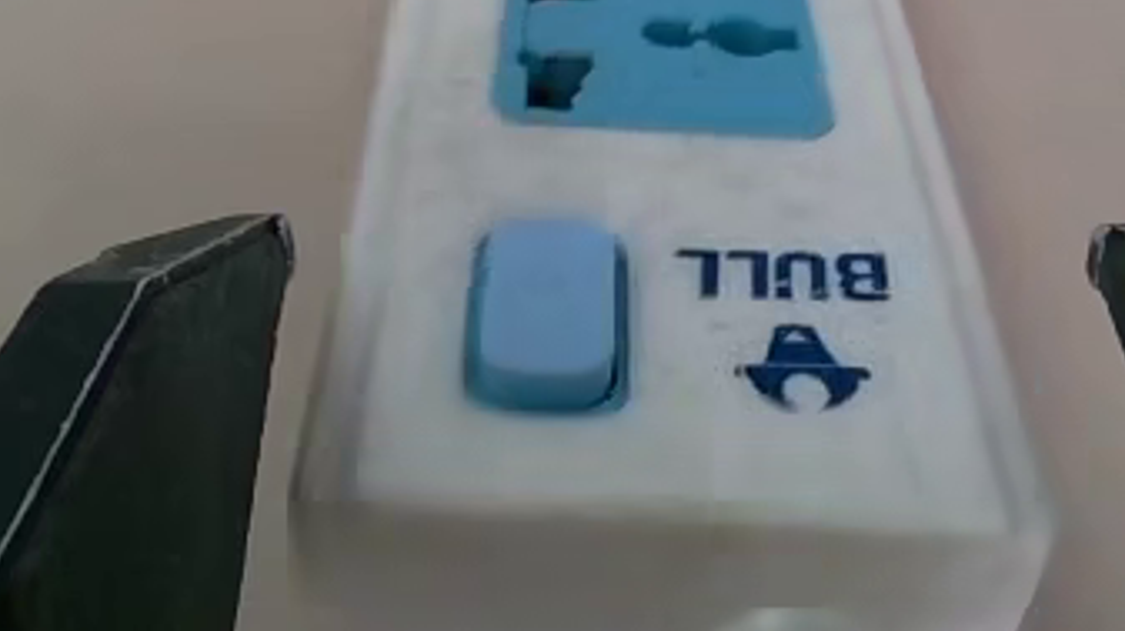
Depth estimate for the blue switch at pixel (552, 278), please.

Approximately 10.3 cm

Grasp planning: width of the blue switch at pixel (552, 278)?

Approximately 1.3 cm

